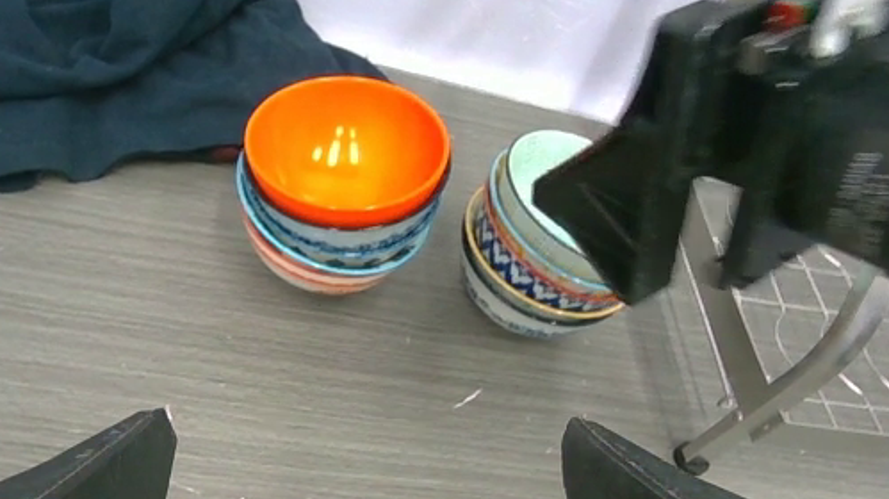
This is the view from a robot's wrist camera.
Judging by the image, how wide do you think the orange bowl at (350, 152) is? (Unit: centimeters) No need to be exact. Around 11 centimeters, I'd say.
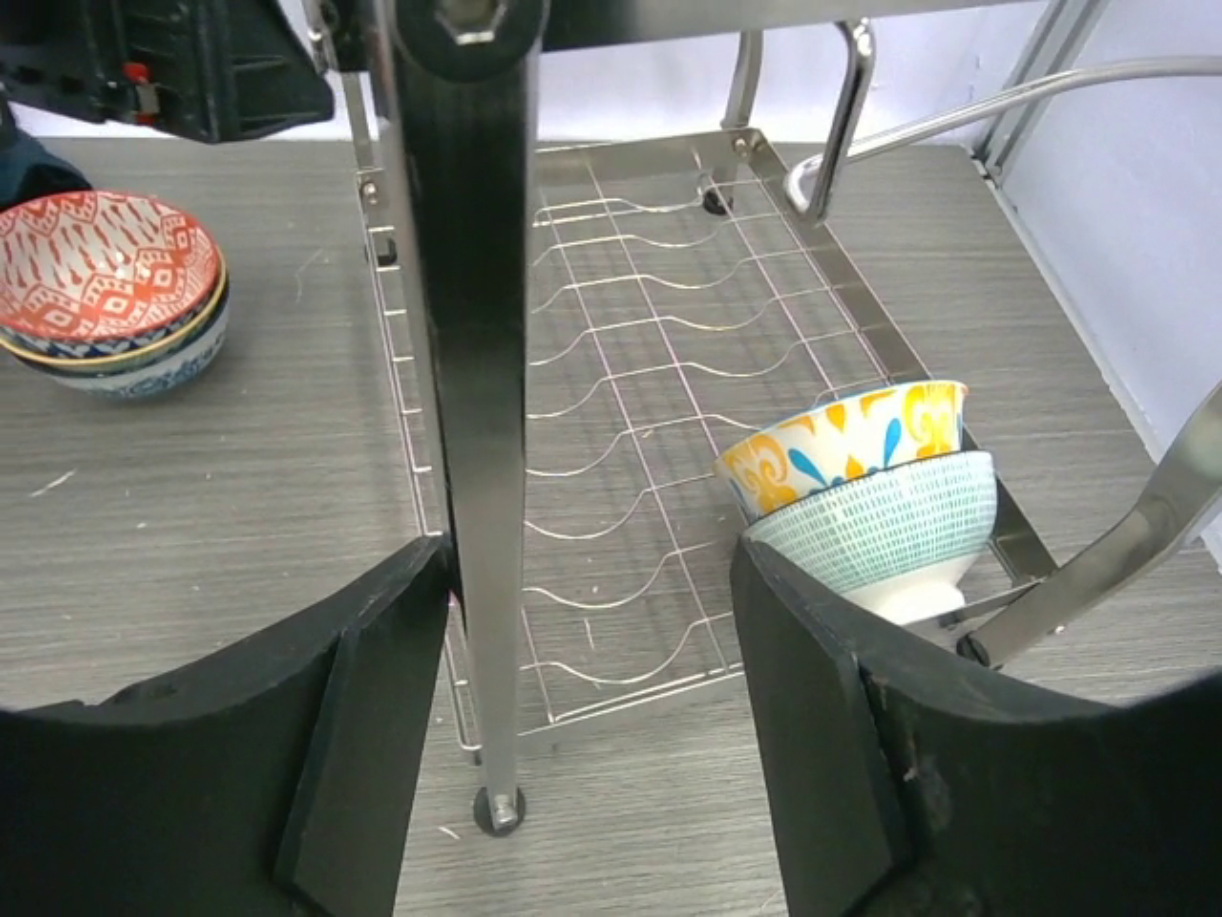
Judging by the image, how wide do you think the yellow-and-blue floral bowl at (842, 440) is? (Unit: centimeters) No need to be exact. Around 3 centimeters, I'd say.
